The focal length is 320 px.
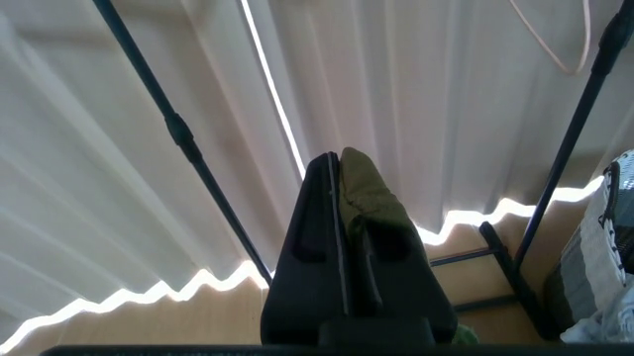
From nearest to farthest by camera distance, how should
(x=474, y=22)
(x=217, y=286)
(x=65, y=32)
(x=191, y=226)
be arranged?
(x=65, y=32), (x=474, y=22), (x=191, y=226), (x=217, y=286)

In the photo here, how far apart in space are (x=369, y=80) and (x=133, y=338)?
1217 mm

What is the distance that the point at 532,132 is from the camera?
906 millimetres

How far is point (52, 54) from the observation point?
59.2 centimetres

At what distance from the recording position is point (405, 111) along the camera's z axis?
0.808 m

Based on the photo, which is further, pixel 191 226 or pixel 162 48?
pixel 191 226

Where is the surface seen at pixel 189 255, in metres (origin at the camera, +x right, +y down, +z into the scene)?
(-0.433, 0.286, 1.151)

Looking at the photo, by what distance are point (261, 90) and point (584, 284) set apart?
835 millimetres

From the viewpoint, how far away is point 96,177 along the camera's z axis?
0.862 meters

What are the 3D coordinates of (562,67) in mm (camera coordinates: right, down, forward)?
(582, -249, 749)

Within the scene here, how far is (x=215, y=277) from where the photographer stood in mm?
1207

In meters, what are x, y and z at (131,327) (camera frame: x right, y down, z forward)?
(-0.676, 0.574, 1.210)

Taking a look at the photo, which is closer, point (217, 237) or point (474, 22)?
point (474, 22)

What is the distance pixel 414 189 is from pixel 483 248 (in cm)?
35.4

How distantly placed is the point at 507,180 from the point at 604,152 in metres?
0.299

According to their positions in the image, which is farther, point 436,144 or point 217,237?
point 217,237

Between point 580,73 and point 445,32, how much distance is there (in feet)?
1.329

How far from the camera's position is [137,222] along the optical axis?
100.3cm

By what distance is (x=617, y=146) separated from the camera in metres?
0.987

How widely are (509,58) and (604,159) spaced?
595mm

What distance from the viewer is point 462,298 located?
3.364 ft

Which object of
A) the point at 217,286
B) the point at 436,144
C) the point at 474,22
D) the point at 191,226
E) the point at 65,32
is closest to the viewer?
the point at 65,32

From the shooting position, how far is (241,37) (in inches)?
24.45
